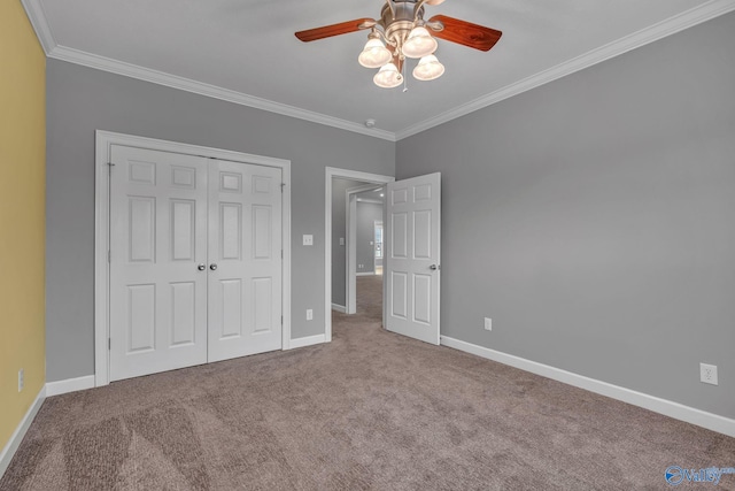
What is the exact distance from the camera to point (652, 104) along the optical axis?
2.45 metres

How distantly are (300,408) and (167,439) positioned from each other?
82 centimetres

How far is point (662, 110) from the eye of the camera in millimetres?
2408

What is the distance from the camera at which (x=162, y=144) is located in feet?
10.1

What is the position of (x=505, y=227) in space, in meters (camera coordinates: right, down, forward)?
(1.37, -0.18, 3.40)

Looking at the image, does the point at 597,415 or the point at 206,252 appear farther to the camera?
the point at 206,252

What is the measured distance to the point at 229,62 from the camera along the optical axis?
2859 mm

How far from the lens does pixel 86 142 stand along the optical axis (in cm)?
276

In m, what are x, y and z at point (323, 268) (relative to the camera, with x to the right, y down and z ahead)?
(-0.52, 0.27, 4.07)

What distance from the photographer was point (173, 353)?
3.14 m

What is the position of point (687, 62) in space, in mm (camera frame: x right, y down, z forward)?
(2137, -1220, 2303)

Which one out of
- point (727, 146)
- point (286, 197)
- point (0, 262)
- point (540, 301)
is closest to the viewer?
point (0, 262)

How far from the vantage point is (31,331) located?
225 cm

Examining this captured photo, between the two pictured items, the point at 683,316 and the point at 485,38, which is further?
the point at 683,316

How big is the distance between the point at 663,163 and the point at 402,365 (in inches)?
103

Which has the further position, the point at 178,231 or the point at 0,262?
the point at 178,231

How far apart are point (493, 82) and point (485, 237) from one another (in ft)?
4.86

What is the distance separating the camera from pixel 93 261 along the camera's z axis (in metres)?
2.77

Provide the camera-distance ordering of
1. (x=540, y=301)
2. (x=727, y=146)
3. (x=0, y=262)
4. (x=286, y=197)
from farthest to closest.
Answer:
(x=286, y=197)
(x=540, y=301)
(x=727, y=146)
(x=0, y=262)

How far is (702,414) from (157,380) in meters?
3.99

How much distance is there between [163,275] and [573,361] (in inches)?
143

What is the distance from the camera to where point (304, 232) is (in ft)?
12.9

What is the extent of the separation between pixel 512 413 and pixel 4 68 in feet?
11.9
